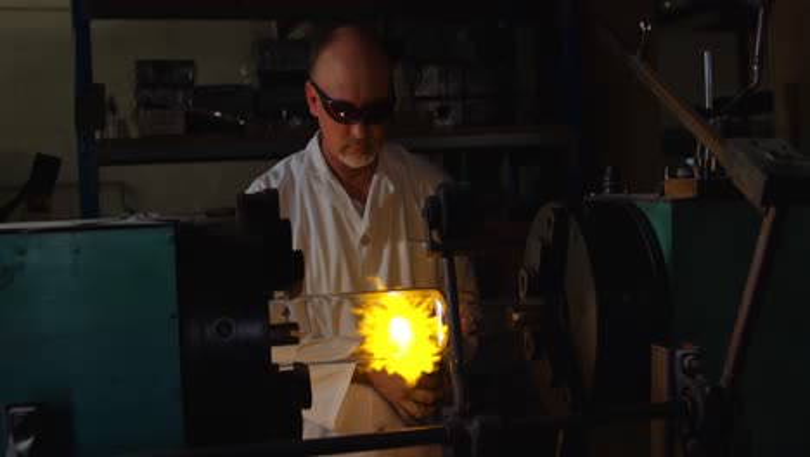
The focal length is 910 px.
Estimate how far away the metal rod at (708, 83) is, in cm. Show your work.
Edges: (707, 49), (709, 110)
Actual size: about 7.3 cm
Apparent size = sqrt((709 - 707)^2 + (110 - 49)^2) = 61 px
Distance = focal length * actual size / apparent size = 910 * 7.3 / 61 = 108.9 cm
